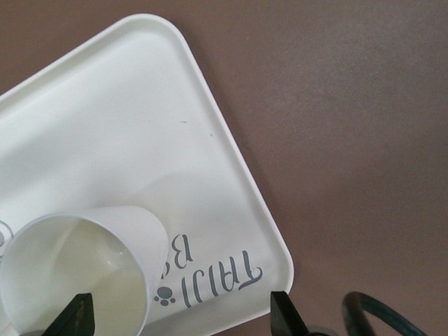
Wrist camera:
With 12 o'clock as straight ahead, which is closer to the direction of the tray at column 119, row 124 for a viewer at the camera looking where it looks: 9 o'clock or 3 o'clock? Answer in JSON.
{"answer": "9 o'clock"}

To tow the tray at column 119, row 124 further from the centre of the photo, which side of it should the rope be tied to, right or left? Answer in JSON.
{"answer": "left"}

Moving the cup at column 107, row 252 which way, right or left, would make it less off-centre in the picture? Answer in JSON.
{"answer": "right"}

